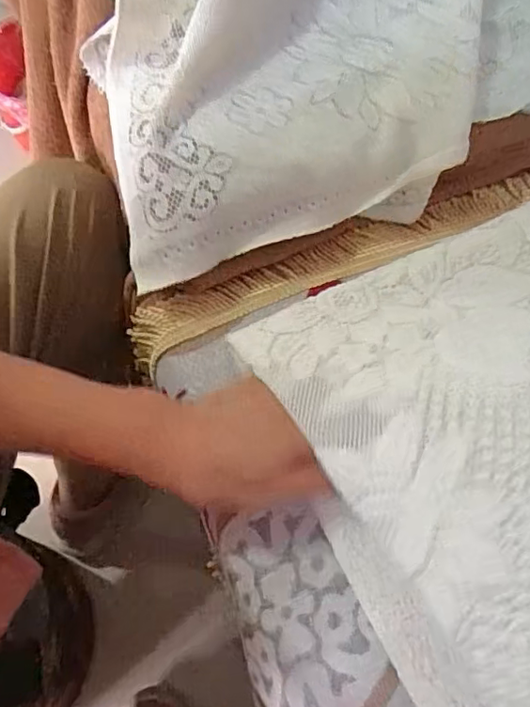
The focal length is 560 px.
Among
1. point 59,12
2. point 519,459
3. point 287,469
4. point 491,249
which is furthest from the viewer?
point 59,12

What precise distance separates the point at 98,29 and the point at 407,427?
43.1 centimetres

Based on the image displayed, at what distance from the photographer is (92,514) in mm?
755

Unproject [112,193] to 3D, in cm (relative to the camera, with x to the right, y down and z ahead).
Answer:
(-13.7, -14.4, 49.9)

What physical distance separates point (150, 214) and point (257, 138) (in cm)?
10.8

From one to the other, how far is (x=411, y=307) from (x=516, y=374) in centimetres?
10.7

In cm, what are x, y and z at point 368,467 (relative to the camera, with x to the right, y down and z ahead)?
(6.0, 6.5, 32.9)

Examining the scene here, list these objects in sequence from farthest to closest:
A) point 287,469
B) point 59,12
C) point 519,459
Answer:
point 59,12
point 287,469
point 519,459

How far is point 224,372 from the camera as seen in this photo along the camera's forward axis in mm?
446

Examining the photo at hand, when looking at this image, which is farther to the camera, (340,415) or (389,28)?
(389,28)

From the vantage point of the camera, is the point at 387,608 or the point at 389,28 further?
the point at 389,28

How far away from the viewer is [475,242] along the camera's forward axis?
0.472 meters

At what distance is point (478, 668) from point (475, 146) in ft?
1.378

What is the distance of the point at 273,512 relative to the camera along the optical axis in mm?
407

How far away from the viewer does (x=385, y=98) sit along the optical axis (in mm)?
476

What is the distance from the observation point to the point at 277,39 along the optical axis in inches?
19.41

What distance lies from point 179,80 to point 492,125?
28.6cm

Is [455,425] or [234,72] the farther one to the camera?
[234,72]

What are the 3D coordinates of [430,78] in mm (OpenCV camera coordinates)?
(148, -246, 479)

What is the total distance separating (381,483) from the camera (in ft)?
1.060

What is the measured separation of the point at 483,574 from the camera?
0.972ft

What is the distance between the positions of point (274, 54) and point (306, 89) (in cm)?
5.0

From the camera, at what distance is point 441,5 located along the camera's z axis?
510 mm
